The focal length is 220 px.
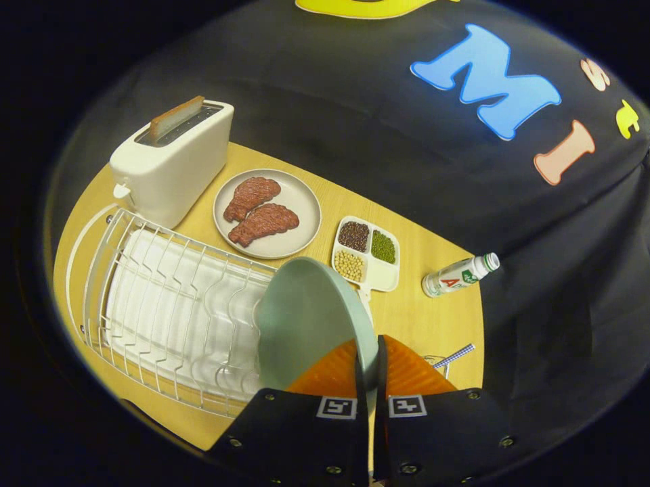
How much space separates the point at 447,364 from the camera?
27.6 cm

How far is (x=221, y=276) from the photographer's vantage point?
301 millimetres

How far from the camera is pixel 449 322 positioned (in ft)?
1.502

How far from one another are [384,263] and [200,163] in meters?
0.411

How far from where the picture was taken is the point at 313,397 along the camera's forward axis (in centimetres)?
6.7

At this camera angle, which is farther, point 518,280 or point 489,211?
point 518,280

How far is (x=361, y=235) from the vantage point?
46.3 centimetres

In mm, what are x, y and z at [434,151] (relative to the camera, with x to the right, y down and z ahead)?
(264, -277, 472)

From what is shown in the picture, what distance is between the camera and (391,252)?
47.3 cm

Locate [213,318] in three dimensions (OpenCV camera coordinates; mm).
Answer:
(-169, 119, 278)

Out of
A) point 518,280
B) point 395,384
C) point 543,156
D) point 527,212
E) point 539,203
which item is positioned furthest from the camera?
point 518,280

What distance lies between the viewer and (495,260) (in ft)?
1.084

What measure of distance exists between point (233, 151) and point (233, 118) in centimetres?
12.3

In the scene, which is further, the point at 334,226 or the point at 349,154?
the point at 349,154

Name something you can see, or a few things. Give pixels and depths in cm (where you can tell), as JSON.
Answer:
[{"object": "basket", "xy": [437, 364]}, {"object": "white wire dish rack", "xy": [158, 297]}, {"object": "pale green plate", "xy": [303, 325], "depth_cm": 20.2}]

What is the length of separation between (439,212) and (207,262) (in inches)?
26.35

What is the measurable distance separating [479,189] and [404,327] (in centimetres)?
51.1

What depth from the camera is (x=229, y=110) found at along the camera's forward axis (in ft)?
0.878
